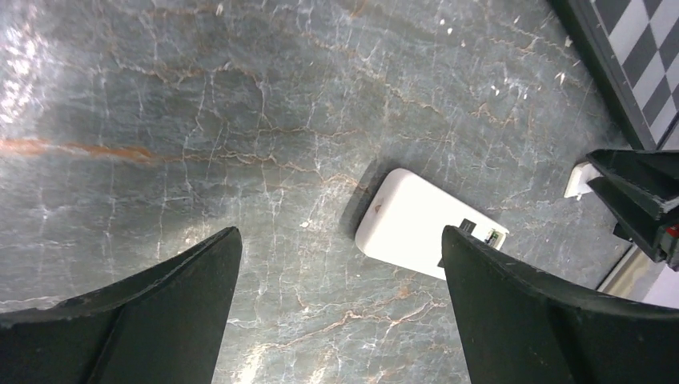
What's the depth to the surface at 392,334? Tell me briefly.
Roughly 26.3cm from the viewpoint.
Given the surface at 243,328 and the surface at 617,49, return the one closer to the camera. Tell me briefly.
That's the surface at 243,328.
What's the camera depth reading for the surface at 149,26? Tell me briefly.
It's about 12.3cm away.
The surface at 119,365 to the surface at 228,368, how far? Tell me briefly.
14.4cm
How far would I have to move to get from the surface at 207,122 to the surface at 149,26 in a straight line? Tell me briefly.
Around 3.9cm.
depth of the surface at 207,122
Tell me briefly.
Close to 14.4cm.
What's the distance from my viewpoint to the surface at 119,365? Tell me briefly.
Close to 6.9cm.
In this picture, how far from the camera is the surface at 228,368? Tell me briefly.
Looks like 19.6cm.
